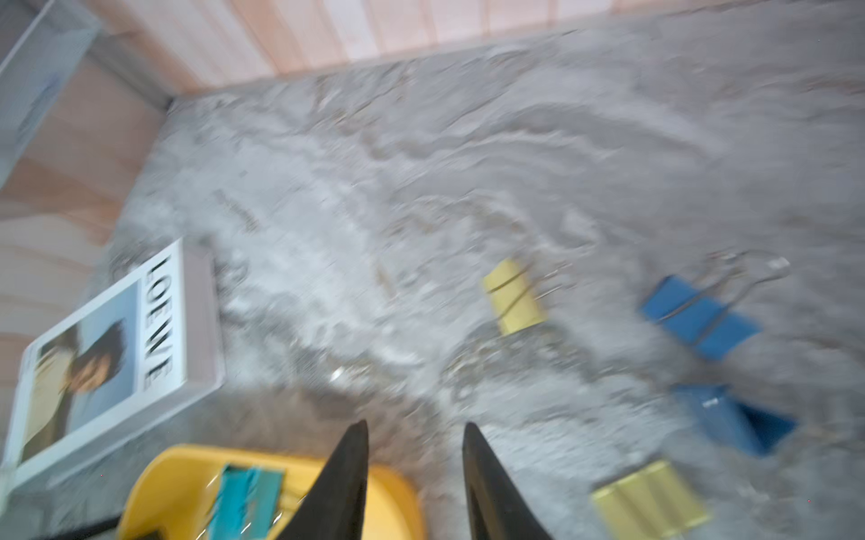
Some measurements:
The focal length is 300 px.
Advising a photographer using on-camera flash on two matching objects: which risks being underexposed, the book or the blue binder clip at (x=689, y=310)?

The book

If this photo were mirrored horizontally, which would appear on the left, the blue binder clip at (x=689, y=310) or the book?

The blue binder clip

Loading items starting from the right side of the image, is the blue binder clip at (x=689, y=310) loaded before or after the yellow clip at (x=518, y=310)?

Before

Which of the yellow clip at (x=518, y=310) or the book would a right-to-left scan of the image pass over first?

The yellow clip

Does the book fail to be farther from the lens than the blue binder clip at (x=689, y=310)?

No

